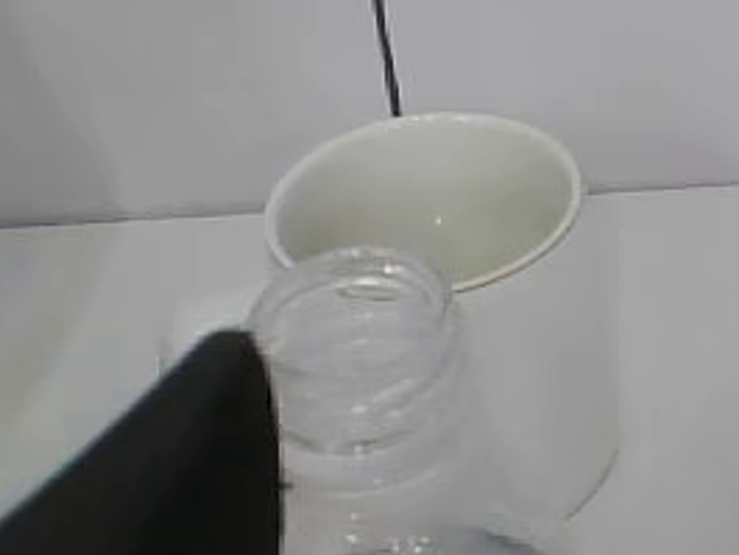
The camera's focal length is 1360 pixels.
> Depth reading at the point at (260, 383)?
Roughly 11.6 cm.
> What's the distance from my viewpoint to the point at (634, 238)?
Roughly 45.6 cm.
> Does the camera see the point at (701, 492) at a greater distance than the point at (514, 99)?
No.
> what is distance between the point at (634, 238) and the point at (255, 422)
Roughly 35.6 cm.
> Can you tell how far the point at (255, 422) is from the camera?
Roughly 11.5 cm.
